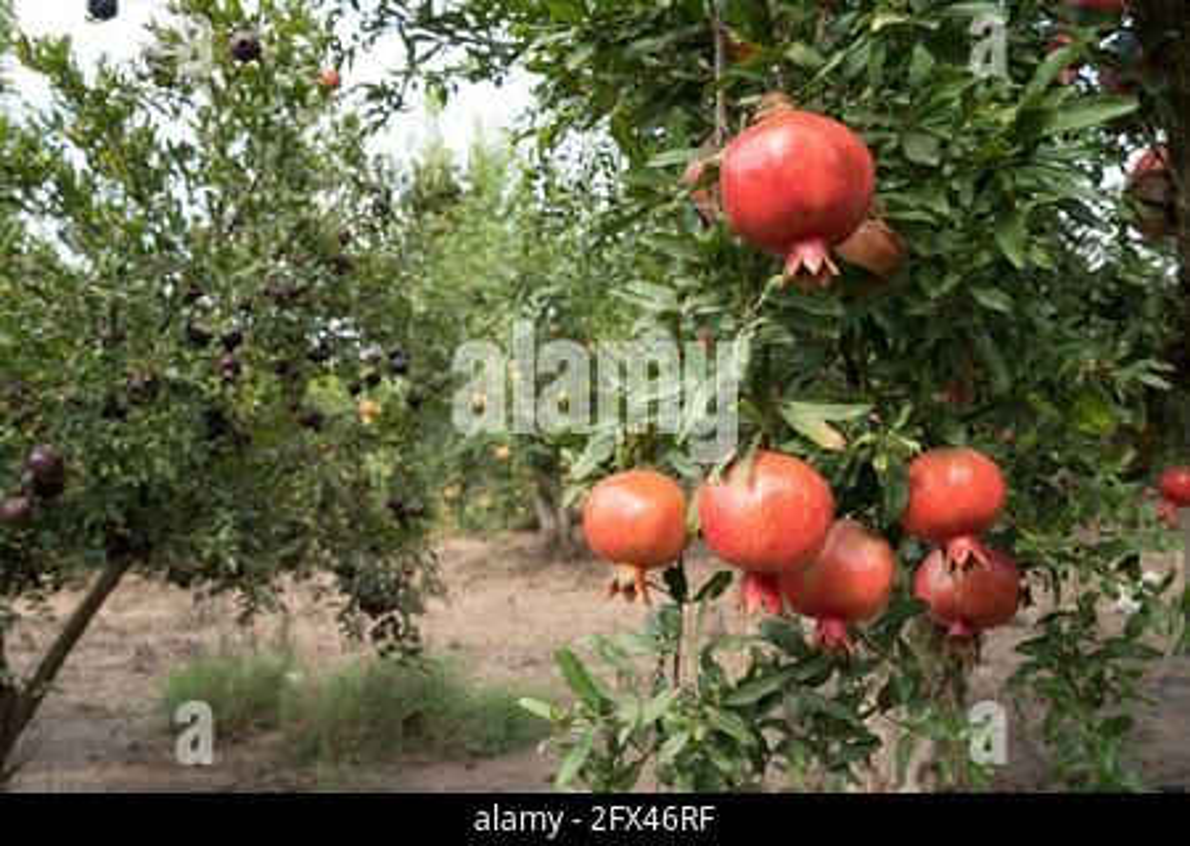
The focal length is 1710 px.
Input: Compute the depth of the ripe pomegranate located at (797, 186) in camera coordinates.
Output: 94.6 centimetres.
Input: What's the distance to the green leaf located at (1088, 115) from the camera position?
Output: 110.3 centimetres.
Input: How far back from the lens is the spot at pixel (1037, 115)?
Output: 108.2 centimetres.
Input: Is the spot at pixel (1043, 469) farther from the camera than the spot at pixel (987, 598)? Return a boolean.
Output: True
